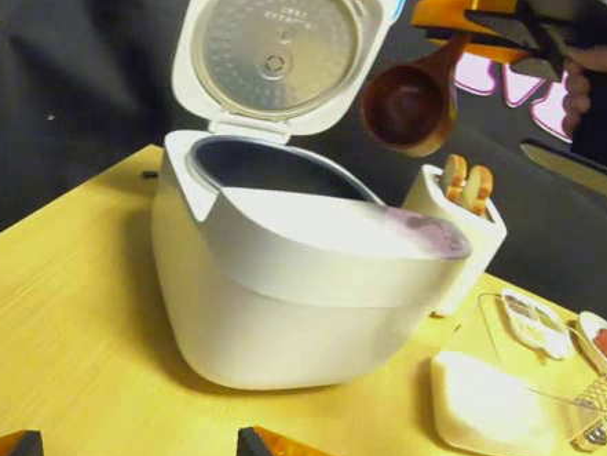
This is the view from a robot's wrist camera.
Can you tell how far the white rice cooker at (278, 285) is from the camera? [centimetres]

27.8

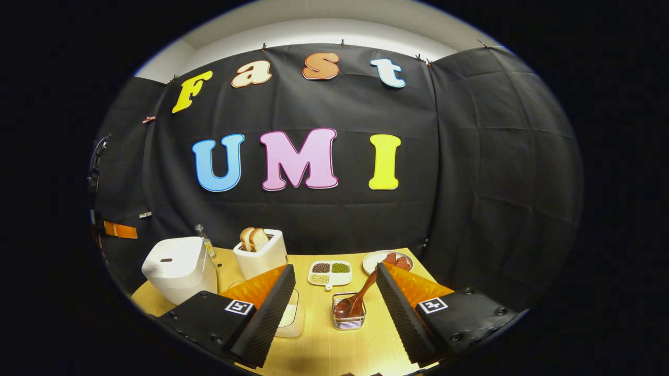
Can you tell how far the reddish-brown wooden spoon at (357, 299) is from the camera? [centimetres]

30.9

